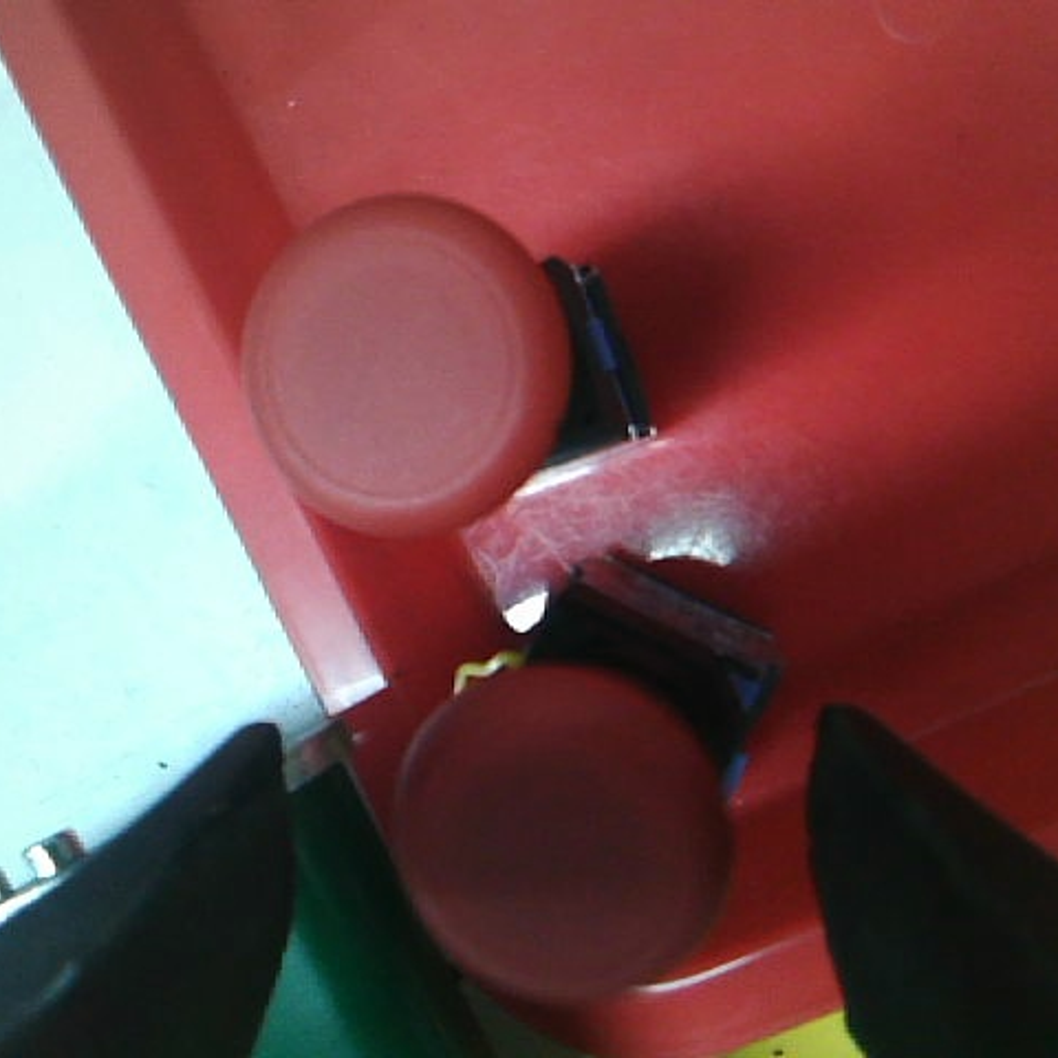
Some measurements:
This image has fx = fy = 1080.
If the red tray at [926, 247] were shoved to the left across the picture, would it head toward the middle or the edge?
the middle
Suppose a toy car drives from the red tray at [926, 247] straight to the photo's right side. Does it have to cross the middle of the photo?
no
